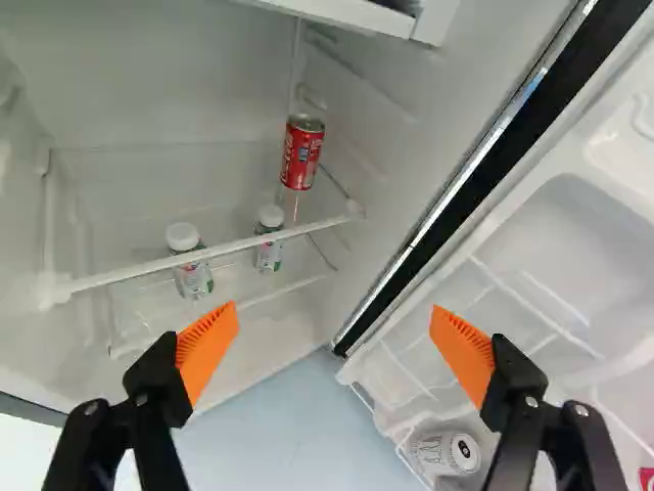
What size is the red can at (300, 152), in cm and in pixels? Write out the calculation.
Actual size: about 10.9 cm
Endpoints: (292, 189), (308, 116)
Size in the image = sqrt((308 - 292)^2 + (189 - 116)^2) = 75 px
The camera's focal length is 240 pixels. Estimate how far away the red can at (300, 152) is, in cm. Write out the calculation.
Depth = focal length * actual size / size in the image = 240 * 10.9 / 75 = 34.9 cm
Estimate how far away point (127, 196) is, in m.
0.428
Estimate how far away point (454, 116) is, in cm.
26.0
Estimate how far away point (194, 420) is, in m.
0.480
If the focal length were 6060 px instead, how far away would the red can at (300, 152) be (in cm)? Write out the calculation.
Depth = focal length * actual size / size in the image = 6060 * 10.9 / 75 = 880.7 cm
